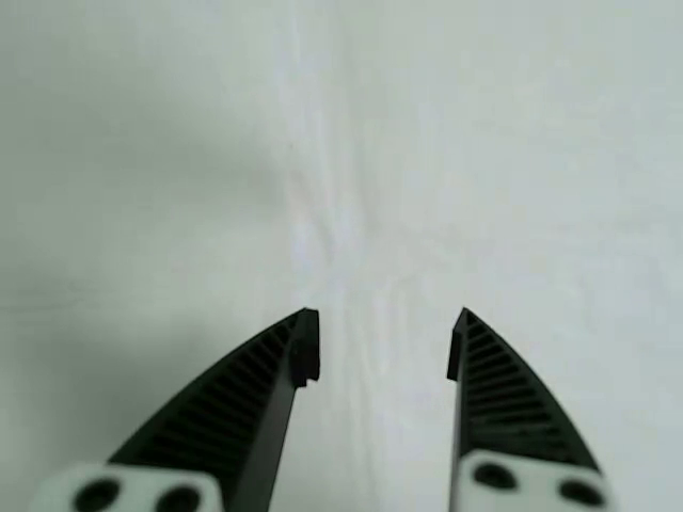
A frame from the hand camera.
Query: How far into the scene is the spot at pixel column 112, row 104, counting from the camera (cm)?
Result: about 17.4 cm
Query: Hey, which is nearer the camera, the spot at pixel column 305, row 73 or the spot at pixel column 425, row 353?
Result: the spot at pixel column 305, row 73
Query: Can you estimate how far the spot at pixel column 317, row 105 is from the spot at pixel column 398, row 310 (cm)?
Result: about 8.7 cm
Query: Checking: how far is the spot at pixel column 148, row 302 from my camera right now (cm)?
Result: about 19.9 cm
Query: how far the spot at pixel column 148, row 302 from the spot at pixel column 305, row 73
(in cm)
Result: about 11.1 cm
